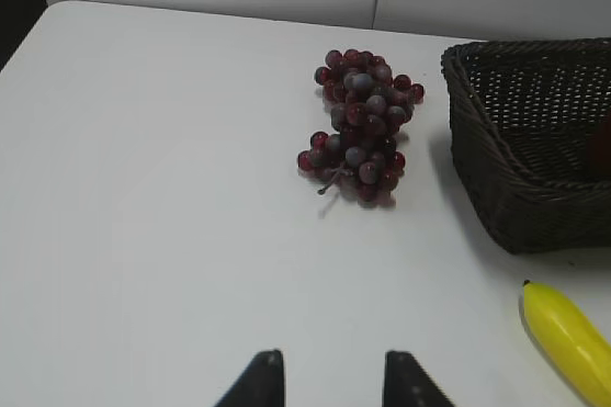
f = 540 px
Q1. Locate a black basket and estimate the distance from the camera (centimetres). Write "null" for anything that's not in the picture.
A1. (x=487, y=144), 39 centimeters

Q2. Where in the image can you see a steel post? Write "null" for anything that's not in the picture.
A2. null

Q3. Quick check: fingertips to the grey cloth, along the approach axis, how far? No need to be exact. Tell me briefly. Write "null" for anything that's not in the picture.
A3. null

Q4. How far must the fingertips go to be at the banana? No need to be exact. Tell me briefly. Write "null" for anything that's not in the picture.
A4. The separation between the fingertips and the banana measures 29 centimeters.

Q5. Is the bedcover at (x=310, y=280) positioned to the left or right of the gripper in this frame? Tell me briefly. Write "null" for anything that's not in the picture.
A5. null

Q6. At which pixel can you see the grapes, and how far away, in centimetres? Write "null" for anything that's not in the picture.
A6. (x=358, y=122), 45 centimeters

